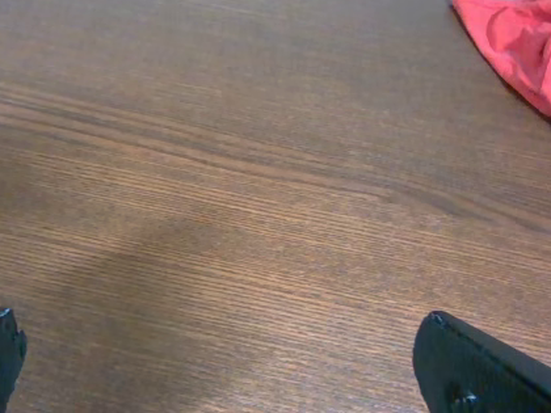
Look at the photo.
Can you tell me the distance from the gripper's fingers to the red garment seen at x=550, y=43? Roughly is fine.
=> 38 cm
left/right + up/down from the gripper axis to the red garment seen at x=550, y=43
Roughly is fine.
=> right 26 cm, up 3 cm
